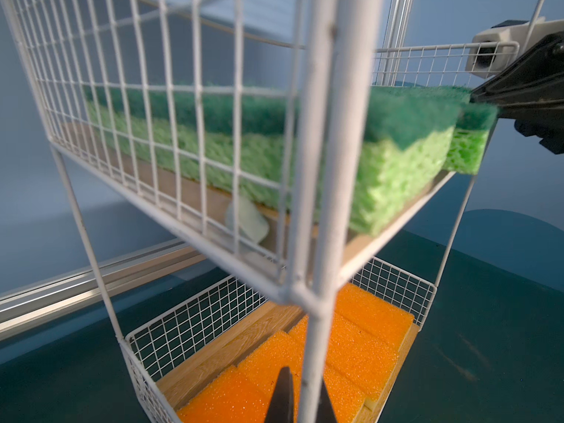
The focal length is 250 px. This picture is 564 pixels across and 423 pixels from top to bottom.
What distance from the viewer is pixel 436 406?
24.1 centimetres

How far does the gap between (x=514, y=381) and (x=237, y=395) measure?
32.0 centimetres

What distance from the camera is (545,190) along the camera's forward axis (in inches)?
16.56

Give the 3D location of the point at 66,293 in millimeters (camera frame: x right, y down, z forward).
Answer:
(-232, 83, 279)

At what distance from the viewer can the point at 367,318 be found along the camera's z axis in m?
0.308

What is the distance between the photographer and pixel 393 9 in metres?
0.542

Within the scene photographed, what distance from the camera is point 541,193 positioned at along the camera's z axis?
42.5cm

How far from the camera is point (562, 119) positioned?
152 millimetres

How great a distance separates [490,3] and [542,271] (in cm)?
49.2

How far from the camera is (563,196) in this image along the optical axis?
0.406 metres

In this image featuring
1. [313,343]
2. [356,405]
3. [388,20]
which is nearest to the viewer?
[313,343]

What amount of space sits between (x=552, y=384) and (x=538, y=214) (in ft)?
0.967

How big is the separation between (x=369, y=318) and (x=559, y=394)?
0.736 feet

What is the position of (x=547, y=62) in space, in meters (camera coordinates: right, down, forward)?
(0.176, -0.093, 0.157)

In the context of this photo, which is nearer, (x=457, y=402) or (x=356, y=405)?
(x=356, y=405)

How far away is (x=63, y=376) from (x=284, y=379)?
300mm

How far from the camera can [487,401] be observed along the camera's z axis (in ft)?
0.813

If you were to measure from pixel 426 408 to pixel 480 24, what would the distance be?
649 millimetres

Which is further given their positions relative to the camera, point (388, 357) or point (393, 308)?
point (393, 308)

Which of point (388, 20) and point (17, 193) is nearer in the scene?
point (17, 193)

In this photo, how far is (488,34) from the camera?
0.216 meters

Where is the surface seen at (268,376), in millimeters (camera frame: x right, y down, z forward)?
(-13, 156, 246)

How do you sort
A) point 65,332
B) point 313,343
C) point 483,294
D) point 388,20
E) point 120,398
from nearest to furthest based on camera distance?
point 313,343 → point 120,398 → point 65,332 → point 483,294 → point 388,20
